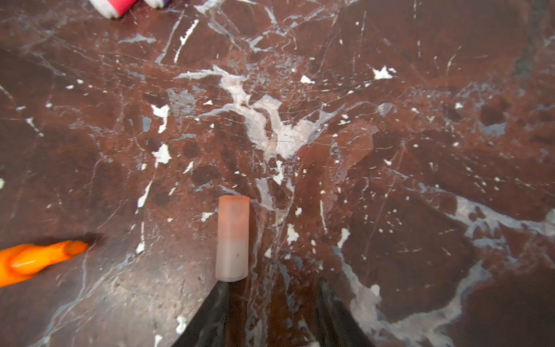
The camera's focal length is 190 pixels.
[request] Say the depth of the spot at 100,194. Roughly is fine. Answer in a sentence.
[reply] It's 104 millimeters away.
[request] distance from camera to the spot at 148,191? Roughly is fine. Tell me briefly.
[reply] 106 millimeters, roughly.
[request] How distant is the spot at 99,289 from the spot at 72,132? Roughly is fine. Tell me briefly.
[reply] About 81 millimeters, straight-line.
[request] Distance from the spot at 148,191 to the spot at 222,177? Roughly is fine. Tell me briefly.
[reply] About 40 millimeters, straight-line.
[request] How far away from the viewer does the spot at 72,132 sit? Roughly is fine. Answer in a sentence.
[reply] Its depth is about 109 millimeters.
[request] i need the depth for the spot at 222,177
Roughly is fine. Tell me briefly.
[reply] Looks like 109 millimeters.
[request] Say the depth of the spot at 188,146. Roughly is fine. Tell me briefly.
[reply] 111 millimeters.
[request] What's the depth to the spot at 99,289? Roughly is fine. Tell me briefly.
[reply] 96 millimeters.
